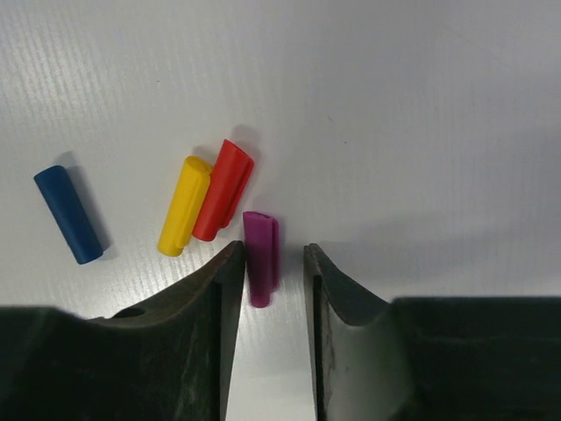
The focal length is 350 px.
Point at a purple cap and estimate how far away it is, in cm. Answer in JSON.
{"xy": [260, 254], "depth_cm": 14.7}
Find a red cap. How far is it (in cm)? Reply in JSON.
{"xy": [223, 189], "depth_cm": 13.7}
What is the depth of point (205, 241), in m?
0.151
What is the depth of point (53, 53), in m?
0.134
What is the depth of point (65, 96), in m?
0.138
